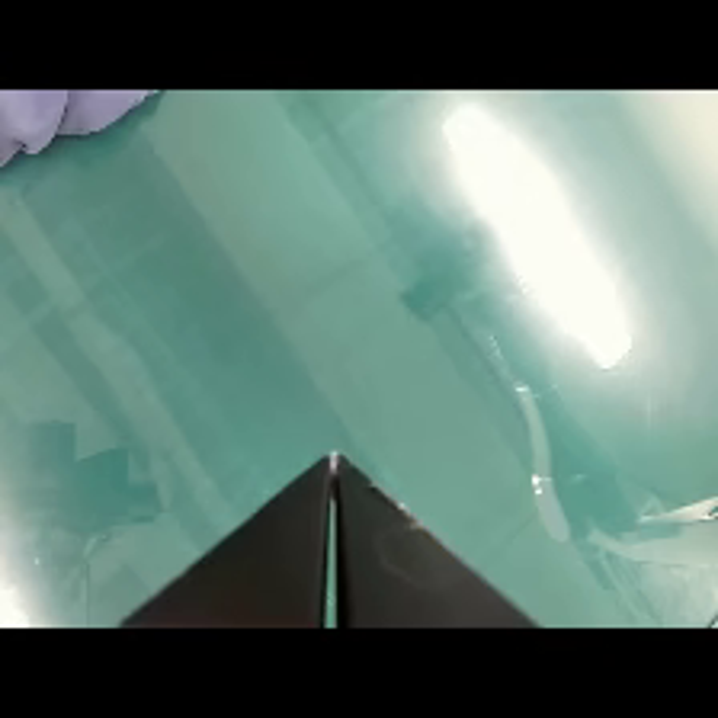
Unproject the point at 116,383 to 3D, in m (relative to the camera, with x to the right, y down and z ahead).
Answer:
(-0.113, 0.006, 0.400)

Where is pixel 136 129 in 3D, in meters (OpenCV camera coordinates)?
(-0.111, -0.135, 0.430)

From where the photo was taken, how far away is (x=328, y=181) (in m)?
0.456

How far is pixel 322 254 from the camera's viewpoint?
0.446 m

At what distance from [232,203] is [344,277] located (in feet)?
0.251

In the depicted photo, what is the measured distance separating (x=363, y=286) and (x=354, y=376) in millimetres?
54

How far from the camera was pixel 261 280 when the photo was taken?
0.433 metres

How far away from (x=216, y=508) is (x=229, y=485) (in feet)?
0.044

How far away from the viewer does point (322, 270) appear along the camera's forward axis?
0.444 metres

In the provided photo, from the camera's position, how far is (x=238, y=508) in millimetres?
407

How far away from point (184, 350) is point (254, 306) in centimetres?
4.7

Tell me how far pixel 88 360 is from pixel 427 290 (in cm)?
19.9

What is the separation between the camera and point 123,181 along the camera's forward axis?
1.385 ft

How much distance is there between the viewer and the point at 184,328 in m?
0.415

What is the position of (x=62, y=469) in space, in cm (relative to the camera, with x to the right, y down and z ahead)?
(-13.6, 4.9, 38.6)

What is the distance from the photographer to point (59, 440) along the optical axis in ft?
1.273

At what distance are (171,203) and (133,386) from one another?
0.345 ft

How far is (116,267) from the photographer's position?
41.3cm
